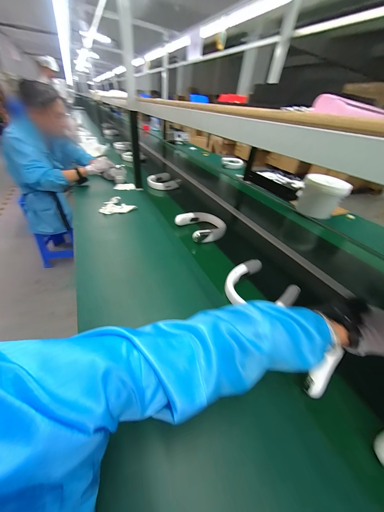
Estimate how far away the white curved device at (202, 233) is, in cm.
84.4
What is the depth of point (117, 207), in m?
0.936
